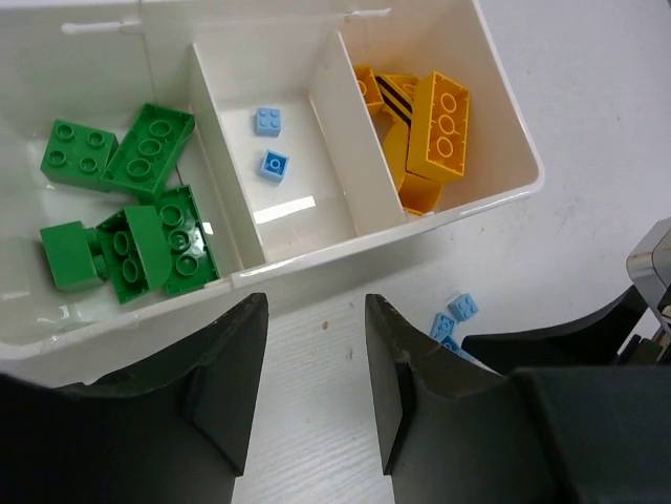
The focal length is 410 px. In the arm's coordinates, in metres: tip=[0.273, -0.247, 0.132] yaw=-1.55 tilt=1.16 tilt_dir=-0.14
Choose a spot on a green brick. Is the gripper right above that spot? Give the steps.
Green brick: pixel (78, 152)
Spot straight below the gripper: (264, 327)
Error right in the image: about -0.113 m
Error up in the image: about 0.093 m
Image right, in the arm's axes = (cos(yaw), sin(yaw)) = (cos(-1.55), sin(-1.55)) = (0.021, -1.000)
Image up, in the arm's axes = (-sin(yaw), cos(yaw)) = (1.000, 0.021)
Move = error right * image right + error up * image up = -0.113 * (0.021, -1.000) + 0.093 * (1.000, 0.021) = (0.091, 0.115) m
New position = tip + move = (0.273, -0.247) + (0.091, 0.115) = (0.364, -0.132) m
Length of the move = sqrt(0.091^2 + 0.115^2) = 0.147 m
Lined up (within 0.02 m)? 0.147 >= 0.02, so no
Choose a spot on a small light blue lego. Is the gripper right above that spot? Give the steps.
Small light blue lego: pixel (268, 118)
Spot straight below the gripper: (264, 327)
Error right in the image: about -0.005 m
Error up in the image: about 0.140 m
Image right, in the arm's axes = (cos(yaw), sin(yaw)) = (cos(-1.55), sin(-1.55)) = (0.021, -1.000)
Image up, in the arm's axes = (-sin(yaw), cos(yaw)) = (1.000, 0.021)
Move = error right * image right + error up * image up = -0.005 * (0.021, -1.000) + 0.140 * (1.000, 0.021) = (0.140, 0.008) m
New position = tip + move = (0.273, -0.247) + (0.140, 0.008) = (0.413, -0.239) m
Length of the move = sqrt(0.140^2 + 0.008^2) = 0.140 m
Lined up (within 0.02 m)? 0.140 >= 0.02, so no
